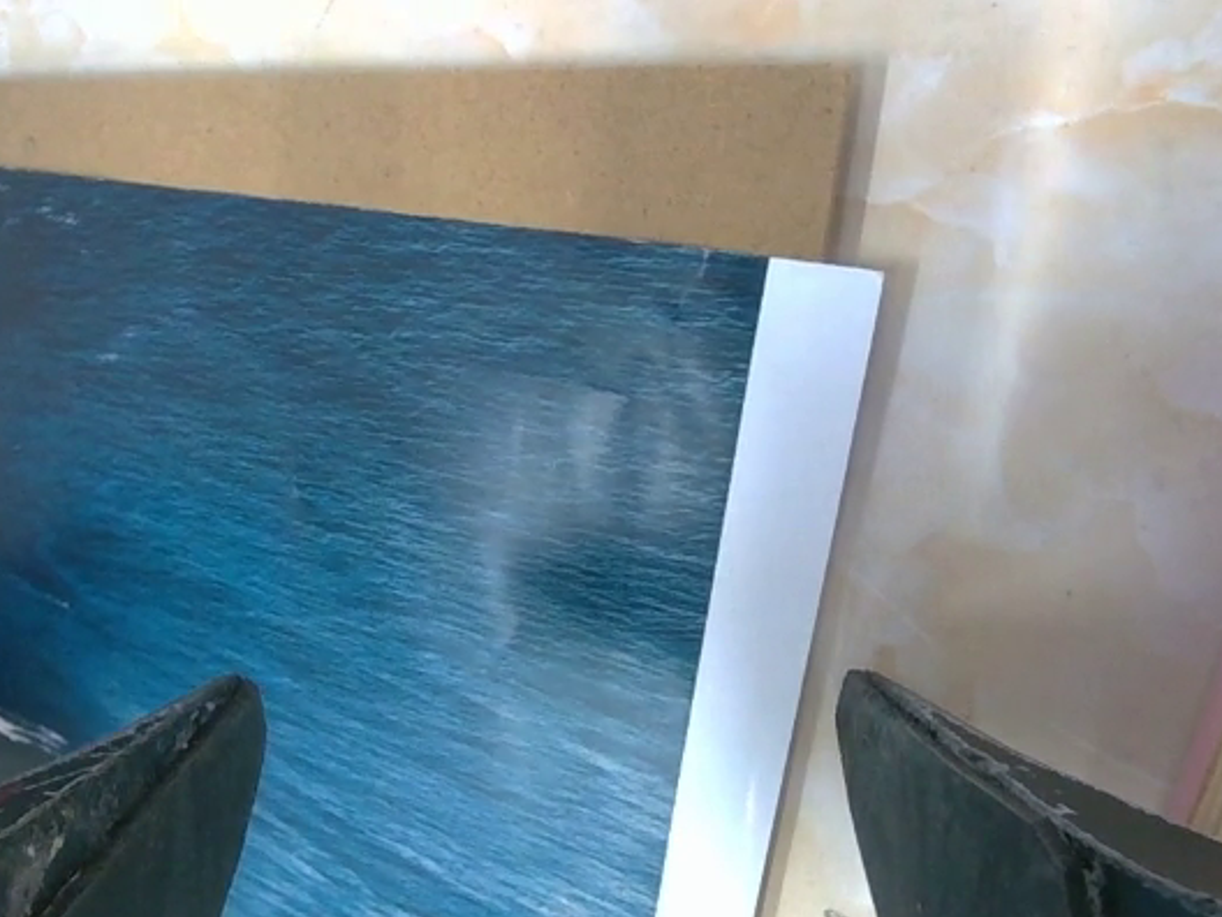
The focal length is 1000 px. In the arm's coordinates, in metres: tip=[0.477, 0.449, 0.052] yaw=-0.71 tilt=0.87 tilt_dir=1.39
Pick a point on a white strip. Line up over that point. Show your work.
White strip: at (818, 304)
Where the gripper would land: (616, 661)
Error right in the picture ≈ 0.032 m
Error up in the picture ≈ 0.056 m
Picture right, in the arm's axes = (cos(yaw), sin(yaw)) = (cos(-0.71), sin(-0.71)) = (0.758, -0.652)
Picture up, in the arm's axes = (-sin(yaw), cos(yaw)) = (0.652, 0.758)
Move = error right × picture right + error up × picture up = 0.032 × (0.758, -0.652) + 0.056 × (0.652, 0.758) = (0.061, 0.022) m
Target = tip + move = (0.477, 0.449) + (0.061, 0.022) = (0.538, 0.471) m
Distance to move = √(0.061² + 0.022²) = 0.065 m
Lined up before moving (within 0.02 m)? 0.065 ≥ 0.02, so no
